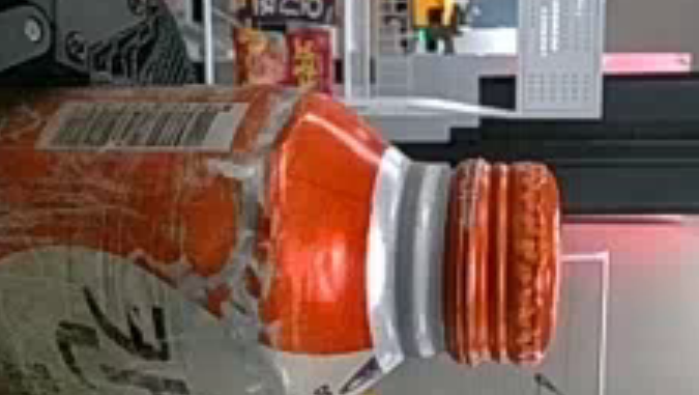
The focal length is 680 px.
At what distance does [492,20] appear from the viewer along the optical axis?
298.29 inches

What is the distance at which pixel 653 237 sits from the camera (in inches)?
85.83

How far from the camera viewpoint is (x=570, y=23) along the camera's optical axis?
1.50 metres

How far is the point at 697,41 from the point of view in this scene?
4.43 m

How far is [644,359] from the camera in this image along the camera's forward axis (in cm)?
222.4

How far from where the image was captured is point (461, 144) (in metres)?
1.52

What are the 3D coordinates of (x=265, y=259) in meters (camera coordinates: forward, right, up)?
(0.116, -0.014, -0.011)

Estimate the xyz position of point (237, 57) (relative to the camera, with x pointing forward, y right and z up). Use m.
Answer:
(1.521, -0.232, 0.297)

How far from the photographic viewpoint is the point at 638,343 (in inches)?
87.54

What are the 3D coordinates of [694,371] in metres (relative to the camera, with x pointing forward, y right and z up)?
(2.191, 1.214, -0.612)

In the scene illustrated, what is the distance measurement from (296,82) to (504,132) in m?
0.48

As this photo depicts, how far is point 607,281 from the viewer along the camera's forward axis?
2090 mm

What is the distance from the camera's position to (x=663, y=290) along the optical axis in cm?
218.8
